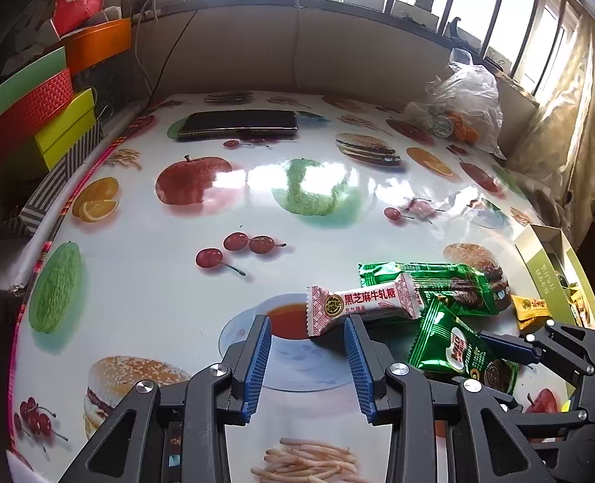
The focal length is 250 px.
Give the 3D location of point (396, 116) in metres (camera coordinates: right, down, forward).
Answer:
(0.198, -0.259, 0.437)

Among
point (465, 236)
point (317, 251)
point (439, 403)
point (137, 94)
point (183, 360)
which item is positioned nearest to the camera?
point (439, 403)

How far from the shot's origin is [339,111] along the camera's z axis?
39.7 centimetres

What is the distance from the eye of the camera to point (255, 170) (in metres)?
0.252

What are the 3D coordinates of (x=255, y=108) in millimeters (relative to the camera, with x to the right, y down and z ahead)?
(-71, -219, 366)

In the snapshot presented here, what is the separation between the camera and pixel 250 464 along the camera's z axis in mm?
96

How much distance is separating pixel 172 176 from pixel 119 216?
7.0cm

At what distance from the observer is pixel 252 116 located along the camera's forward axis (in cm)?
32.4

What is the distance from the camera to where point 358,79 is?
45.0 centimetres

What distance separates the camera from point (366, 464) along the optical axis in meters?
0.099

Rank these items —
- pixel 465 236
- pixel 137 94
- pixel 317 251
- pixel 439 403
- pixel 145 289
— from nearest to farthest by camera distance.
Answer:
pixel 439 403, pixel 145 289, pixel 317 251, pixel 465 236, pixel 137 94

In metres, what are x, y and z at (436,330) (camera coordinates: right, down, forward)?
(0.091, 0.057, 0.138)

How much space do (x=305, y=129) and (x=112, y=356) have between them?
34.0cm

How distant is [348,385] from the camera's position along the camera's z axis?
0.432ft

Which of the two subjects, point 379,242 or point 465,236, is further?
point 465,236

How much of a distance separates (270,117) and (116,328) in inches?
12.43

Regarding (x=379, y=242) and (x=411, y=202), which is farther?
(x=411, y=202)

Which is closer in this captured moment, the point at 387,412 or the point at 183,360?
the point at 387,412

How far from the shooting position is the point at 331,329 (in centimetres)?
15.4

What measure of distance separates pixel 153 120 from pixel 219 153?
18.6 cm

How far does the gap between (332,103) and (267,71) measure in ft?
0.511

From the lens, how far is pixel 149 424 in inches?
1.85

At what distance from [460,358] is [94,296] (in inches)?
10.56
